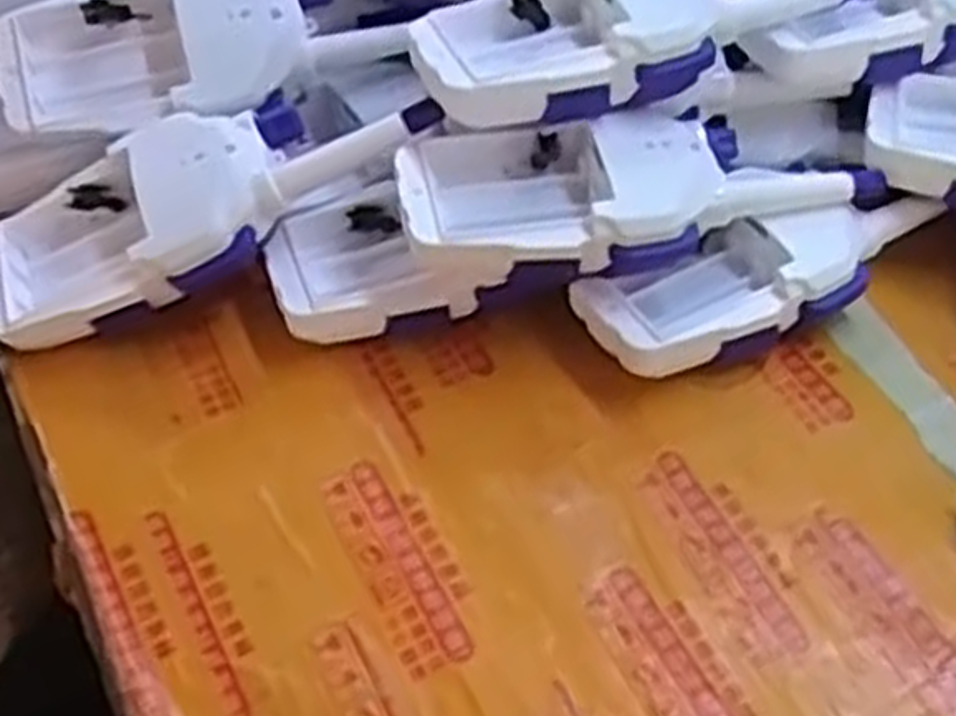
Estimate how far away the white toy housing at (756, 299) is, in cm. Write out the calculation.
Opposite edges: (592, 338), (945, 208)
Real span ≈ 13.6 cm
Span in the image = √((945 - 592)² + (338 - 208)²) = 376 px
Focal length ≈ 1280 px
Depth = focal length · real span / span in the image = 1280 · 13.6 / 376 = 46.3 cm
